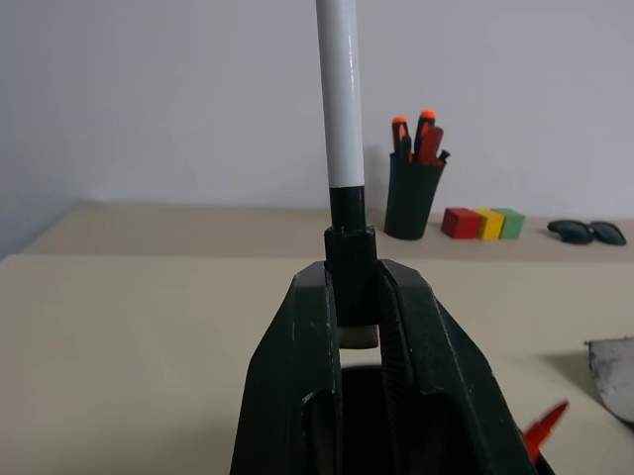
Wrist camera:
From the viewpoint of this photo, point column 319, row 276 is 4 inches away.
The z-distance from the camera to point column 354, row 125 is 4 inches.
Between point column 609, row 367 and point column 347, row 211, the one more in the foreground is point column 347, row 211.
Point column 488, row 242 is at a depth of 23 inches.
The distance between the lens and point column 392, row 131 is 22 inches.
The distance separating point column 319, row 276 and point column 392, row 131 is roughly 20 inches.
